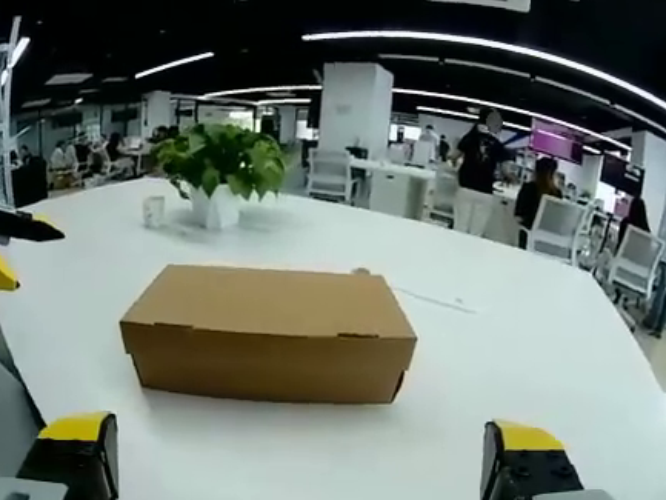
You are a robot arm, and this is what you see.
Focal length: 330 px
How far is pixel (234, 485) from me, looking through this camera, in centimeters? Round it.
About 21 cm

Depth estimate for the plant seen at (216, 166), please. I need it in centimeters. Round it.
About 76 cm

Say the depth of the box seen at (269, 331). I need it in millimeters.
About 289 mm

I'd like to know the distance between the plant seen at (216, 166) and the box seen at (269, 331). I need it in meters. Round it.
About 0.60 m

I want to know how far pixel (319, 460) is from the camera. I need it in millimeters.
About 255 mm

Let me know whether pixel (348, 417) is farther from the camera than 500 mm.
Nope

